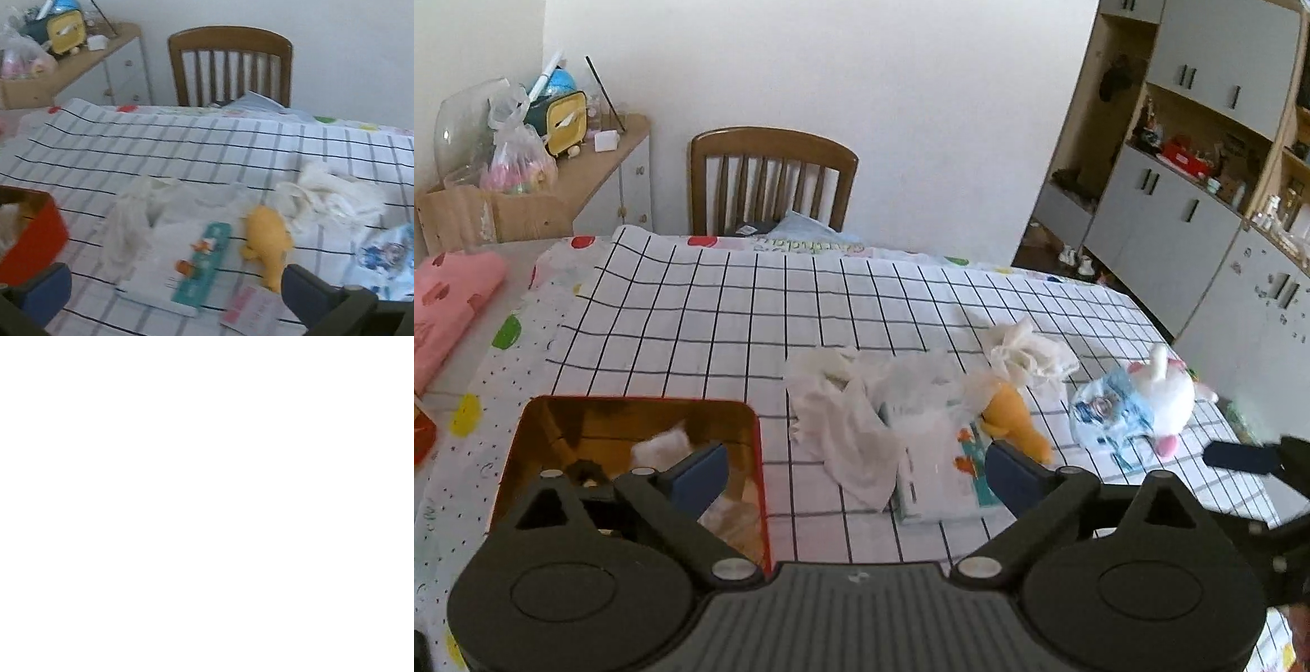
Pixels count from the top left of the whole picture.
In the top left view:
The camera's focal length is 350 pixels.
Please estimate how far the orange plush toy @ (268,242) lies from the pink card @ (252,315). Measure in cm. 8.2 cm
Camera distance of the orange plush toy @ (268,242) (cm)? 34.9 cm
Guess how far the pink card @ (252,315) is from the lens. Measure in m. 0.294 m
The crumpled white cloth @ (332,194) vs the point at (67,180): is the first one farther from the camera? No
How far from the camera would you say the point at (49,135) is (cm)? 61.8 cm
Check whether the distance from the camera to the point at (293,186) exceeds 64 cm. No
